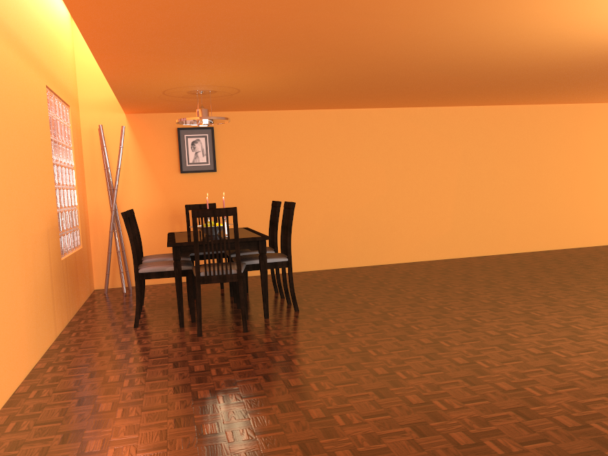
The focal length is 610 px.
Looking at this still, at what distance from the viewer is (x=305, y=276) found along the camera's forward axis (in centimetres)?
621

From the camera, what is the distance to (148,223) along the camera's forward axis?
6.18 meters

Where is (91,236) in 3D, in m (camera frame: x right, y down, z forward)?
(-2.10, 0.08, 6.07)

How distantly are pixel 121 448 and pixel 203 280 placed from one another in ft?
5.64

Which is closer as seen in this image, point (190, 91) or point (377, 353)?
point (377, 353)

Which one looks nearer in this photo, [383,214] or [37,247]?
[37,247]

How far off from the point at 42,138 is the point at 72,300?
1.33 meters

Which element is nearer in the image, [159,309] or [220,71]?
[220,71]

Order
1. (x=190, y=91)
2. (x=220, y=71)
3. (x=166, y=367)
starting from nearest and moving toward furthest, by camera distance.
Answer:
(x=166, y=367), (x=220, y=71), (x=190, y=91)

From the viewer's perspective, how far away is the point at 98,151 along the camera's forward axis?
6.05m

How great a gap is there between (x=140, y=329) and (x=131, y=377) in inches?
44.1

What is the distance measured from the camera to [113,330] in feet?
13.7

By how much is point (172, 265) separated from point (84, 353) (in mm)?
883

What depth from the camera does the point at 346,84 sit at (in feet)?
16.3

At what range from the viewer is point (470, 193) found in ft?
22.7

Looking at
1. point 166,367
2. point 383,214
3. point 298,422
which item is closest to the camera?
point 298,422

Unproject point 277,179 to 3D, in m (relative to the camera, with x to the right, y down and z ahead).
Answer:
(-0.28, -0.51, 6.44)

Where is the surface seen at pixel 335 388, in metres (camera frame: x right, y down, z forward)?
(0.14, 0.72, 2.70)

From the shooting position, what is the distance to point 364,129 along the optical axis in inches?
260

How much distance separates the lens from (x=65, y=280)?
179 inches

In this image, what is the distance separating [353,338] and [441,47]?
186cm

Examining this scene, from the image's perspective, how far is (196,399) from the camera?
2669mm

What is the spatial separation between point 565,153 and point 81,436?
644 cm
